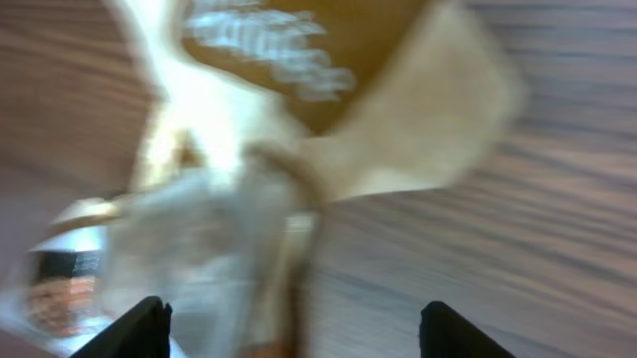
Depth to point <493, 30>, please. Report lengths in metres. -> Point <493, 30> has a depth from the camera of 0.138 metres.
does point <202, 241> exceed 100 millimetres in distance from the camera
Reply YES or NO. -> YES
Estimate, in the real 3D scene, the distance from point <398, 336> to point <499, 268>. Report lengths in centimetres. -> The 3D distance between point <398, 336> and point <499, 268> comes to 5.0 centimetres.
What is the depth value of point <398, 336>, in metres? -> Point <398, 336> is at a depth of 0.172 metres.
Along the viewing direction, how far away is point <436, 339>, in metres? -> The estimated depth of point <436, 339> from the camera is 0.085 metres.
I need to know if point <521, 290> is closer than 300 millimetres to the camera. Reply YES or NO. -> YES
